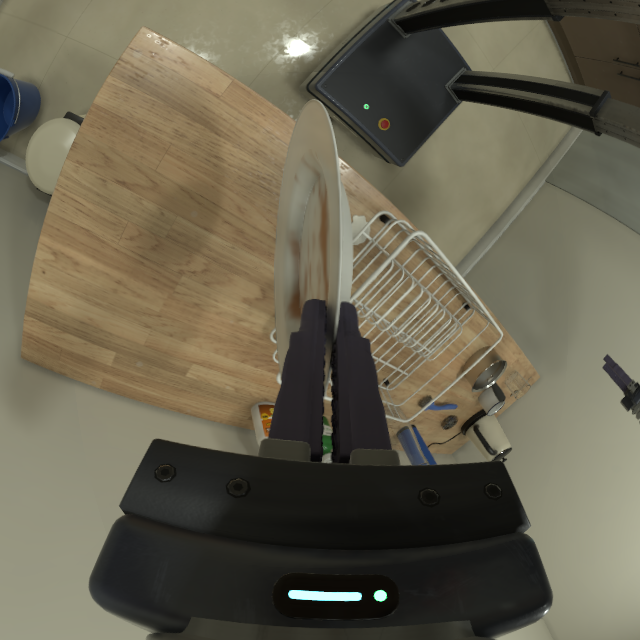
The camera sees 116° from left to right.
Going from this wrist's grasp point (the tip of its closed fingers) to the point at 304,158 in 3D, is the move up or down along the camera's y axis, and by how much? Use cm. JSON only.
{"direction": "up", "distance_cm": 12.5}

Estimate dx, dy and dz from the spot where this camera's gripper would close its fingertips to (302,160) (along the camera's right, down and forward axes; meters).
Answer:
(-0.019, -0.127, 0.066)

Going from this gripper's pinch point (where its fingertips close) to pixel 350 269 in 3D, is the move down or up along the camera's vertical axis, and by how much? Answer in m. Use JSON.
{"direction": "up", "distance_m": 0.026}

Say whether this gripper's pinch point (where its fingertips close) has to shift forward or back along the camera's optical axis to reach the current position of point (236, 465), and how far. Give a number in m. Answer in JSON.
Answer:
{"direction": "back", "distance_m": 0.111}

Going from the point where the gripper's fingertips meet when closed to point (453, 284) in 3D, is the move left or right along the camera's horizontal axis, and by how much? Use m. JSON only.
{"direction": "right", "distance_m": 0.278}

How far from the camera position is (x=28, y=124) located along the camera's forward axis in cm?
68.7

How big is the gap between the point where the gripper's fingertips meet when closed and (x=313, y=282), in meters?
0.090

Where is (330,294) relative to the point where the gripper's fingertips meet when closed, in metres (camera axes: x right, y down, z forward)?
(0.000, -0.009, -0.017)

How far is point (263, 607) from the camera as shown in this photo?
0.032 meters

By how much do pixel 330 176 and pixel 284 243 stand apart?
18.4 centimetres

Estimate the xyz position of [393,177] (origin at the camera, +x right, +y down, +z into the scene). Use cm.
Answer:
(35.9, -69.7, 141.2)

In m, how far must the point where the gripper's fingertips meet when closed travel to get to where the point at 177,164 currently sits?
0.341

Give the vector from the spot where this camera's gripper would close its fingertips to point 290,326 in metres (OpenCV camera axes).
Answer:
(-0.034, 0.009, 0.142)

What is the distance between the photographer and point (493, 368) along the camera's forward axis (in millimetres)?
925

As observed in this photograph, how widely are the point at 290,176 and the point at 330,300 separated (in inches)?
7.22

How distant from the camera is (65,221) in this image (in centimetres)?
34.0

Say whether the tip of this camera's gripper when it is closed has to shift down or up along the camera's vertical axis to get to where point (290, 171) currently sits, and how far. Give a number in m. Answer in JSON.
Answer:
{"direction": "up", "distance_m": 0.137}

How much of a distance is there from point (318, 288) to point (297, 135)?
0.131 metres

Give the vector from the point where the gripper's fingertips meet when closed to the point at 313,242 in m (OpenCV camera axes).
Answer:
(-0.010, -0.061, 0.085)

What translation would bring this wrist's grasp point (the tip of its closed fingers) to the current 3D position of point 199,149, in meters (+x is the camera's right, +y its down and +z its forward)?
(-0.164, -0.223, 0.188)
